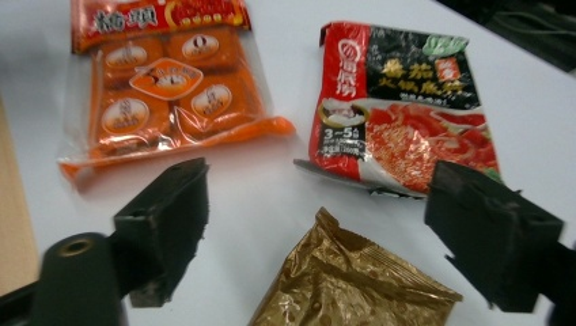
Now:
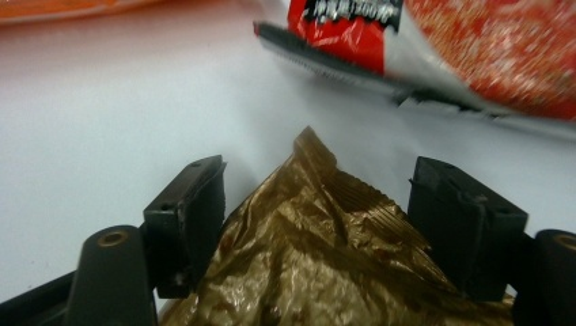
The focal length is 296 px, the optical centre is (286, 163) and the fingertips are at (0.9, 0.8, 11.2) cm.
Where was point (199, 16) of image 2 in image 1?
[251, 147]
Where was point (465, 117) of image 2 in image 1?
[403, 200]
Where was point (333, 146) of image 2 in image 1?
[336, 218]
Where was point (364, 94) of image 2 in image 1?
[351, 189]
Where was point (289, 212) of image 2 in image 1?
[318, 254]
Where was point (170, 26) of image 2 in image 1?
[236, 153]
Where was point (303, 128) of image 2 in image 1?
[319, 207]
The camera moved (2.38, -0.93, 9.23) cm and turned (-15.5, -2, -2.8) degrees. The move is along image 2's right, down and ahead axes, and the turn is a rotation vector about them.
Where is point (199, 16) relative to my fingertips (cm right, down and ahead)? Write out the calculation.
Match in image 1: (251, 147)
Lens distortion: small
Without the rotation = (251, 147) rotated by (15.5, 2, 2.8) degrees = (263, 62)
Disparity in x = 263 − 199 = 64 px
Pixels from centre = 263 − 286 = -23 px
Depth = (focal length × move right − pixels from centre × move ahead) ÷ disparity = (296 × 2.38 − (-23) × 9.23) ÷ 64 = (704.48 − (-212.29)) ÷ 64 = 916.77 ÷ 64 = 14.3 cm
Right of the camera = (x − centre x) × depth ÷ focal length = (199 − 286) × 14.3 ÷ 296 = -4.2 cm
Down from the camera = (y − centre y) × depth ÷ focal length = (16 − 163) × 14.3 ÷ 296 = -7.1 cm
From the fingertips = (right, down, depth) − fingertips = (-4.2, -7.1, 14.3) − (0.9, 0.8, 11.2) = (-5.1, -7.9, 3.1) cm
Between the fingers? no
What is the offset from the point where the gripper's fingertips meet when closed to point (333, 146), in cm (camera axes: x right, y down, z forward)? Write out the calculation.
Match in image 1: (336, 218)
Lens distortion: small
Without the rotation = (336, 218) rotated by (15.5, 2, 2.8) degrees = (345, 140)
Disparity in x = 345 − 333 = 12 px
Pixels from centre = 345 − 286 = 59 px
Depth = (focal length × move right − pixels from centre × move ahead) ÷ disparity = (296 × 2.38 − 59 × 9.23) ÷ 12 = (704.48 − 544.57) ÷ 12 = 159.91 ÷ 12 = 13.3 cm
Right of the camera = (x − centre x) × depth ÷ focal length = (333 − 286) × 13.3 ÷ 296 = 2.1 cm
Down from the camera = (y − centre y) × depth ÷ focal length = (146 − 163) × 13.3 ÷ 296 = -0.8 cm
From the fingertips = (right, down, depth) − fingertips = (2.1, -0.8, 13.3) − (0.9, 0.8, 11.2) = (1.2, -1.6, 2.1) cm
Between the fingers? no
